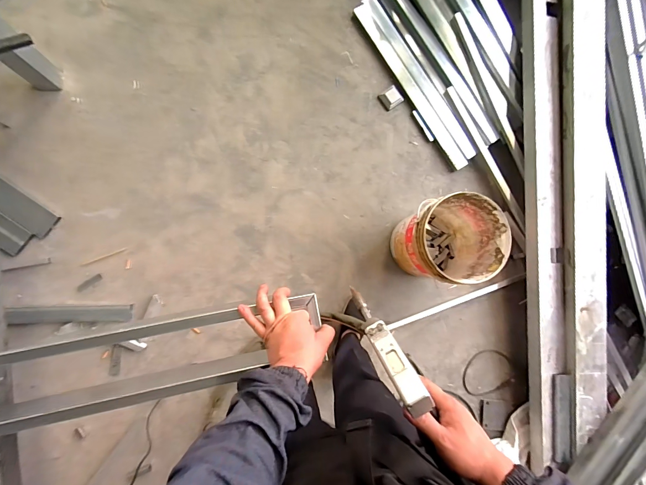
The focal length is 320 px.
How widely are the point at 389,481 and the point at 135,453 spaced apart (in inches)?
48.30

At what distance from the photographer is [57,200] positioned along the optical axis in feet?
3.93

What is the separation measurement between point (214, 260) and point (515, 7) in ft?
5.63

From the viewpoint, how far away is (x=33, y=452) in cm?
108.9

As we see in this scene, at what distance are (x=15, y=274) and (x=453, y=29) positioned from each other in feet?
6.49

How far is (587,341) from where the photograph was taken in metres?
1.23

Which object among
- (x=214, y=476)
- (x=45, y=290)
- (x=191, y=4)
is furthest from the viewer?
(x=191, y=4)

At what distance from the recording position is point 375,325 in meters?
0.49

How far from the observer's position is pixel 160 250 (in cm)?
125.3

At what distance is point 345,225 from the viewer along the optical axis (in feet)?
4.37

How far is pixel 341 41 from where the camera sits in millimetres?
1430

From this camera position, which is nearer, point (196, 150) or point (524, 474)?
point (524, 474)

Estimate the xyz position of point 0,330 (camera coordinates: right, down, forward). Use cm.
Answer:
(-60.0, 16.4, 60.0)

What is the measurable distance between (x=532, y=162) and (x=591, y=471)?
1.22 m

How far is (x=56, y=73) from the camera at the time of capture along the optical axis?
3.931 feet

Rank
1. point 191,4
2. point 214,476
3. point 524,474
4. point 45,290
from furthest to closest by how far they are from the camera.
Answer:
point 191,4 → point 45,290 → point 524,474 → point 214,476

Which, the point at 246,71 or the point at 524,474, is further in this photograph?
the point at 246,71

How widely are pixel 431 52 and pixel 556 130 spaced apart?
624mm

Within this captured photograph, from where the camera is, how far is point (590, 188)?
1.25 metres

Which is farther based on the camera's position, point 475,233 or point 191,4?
point 191,4

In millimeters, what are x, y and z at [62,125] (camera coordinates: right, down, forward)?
(-990, -445, 1226)

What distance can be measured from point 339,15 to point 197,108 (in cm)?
75.5

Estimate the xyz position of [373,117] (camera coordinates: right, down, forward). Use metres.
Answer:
(0.221, -0.546, 1.406)
